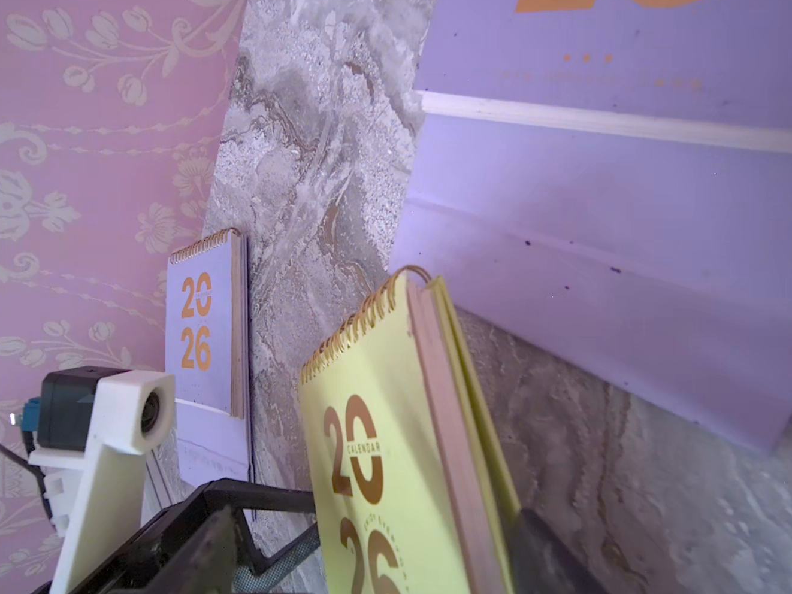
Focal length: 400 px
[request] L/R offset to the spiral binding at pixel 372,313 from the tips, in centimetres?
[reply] right 0.1 cm
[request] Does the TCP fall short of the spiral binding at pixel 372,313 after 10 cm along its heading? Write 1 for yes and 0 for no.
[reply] 0
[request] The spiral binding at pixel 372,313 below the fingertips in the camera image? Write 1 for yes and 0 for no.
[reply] 0
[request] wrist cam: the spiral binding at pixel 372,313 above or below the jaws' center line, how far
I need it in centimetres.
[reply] up 2.9 cm
